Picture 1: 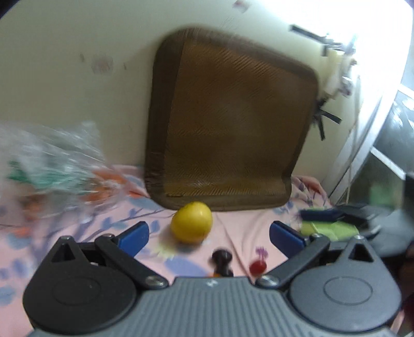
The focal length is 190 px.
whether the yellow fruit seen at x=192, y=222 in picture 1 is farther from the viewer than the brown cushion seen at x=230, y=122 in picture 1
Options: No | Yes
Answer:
No
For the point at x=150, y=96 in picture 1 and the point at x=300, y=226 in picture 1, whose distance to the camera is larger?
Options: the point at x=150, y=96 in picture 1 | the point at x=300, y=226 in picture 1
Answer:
the point at x=300, y=226 in picture 1
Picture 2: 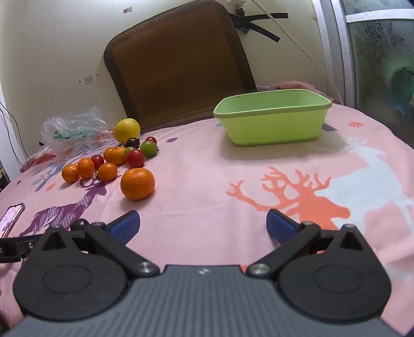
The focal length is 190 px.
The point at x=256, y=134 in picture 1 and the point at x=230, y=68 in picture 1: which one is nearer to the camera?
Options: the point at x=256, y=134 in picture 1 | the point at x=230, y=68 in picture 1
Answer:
the point at x=230, y=68 in picture 1
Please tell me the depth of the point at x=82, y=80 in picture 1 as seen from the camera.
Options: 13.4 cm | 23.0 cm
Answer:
23.0 cm
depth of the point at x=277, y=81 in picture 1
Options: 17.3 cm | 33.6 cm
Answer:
33.6 cm
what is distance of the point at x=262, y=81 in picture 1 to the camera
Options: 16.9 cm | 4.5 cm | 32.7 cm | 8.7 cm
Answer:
32.7 cm
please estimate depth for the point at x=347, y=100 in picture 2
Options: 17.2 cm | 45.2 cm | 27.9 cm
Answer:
45.2 cm
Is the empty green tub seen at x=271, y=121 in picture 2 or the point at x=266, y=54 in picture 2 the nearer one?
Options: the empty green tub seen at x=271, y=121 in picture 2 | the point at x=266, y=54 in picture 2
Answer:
the empty green tub seen at x=271, y=121 in picture 2
